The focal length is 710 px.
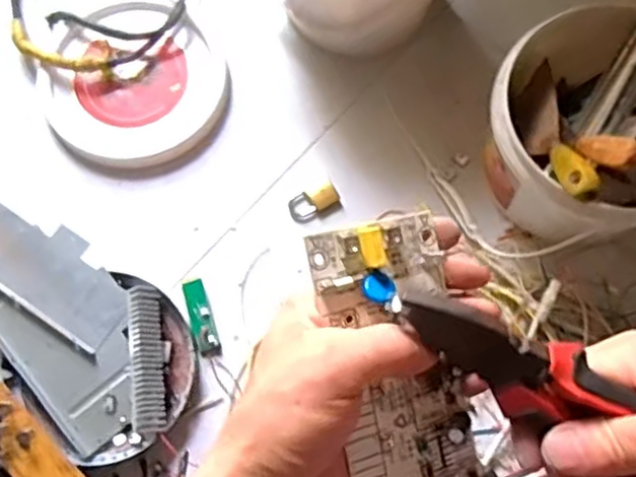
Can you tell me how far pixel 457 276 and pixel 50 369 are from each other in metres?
0.54

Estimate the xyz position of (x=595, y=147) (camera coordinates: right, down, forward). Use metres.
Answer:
(0.259, -0.085, 0.664)

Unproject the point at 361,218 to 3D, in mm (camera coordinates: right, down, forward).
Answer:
(51, -23, 827)

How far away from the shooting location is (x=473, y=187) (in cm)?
83.9

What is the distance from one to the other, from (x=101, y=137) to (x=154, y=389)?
1.027 ft

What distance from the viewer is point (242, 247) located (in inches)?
32.14

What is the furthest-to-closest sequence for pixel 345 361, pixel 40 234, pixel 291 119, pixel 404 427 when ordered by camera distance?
pixel 291 119 → pixel 40 234 → pixel 404 427 → pixel 345 361

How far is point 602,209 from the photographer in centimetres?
67.6

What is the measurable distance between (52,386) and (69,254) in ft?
0.47

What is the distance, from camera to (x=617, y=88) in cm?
72.3

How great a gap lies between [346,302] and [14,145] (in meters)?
0.64

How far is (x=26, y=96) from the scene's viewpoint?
0.85 meters

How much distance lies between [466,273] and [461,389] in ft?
0.19

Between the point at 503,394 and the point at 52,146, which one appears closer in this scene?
the point at 503,394

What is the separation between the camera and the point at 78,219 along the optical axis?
2.605ft

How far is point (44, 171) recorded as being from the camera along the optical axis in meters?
0.82

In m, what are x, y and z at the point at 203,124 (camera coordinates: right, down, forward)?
(-0.140, -0.139, 0.864)

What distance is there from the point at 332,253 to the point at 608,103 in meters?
0.51

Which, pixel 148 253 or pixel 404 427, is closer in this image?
pixel 404 427

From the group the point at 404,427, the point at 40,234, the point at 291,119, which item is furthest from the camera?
the point at 291,119

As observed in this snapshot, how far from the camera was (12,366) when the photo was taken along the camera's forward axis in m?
0.75

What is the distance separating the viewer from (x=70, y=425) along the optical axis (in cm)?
74.0

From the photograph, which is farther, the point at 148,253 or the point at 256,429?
the point at 148,253
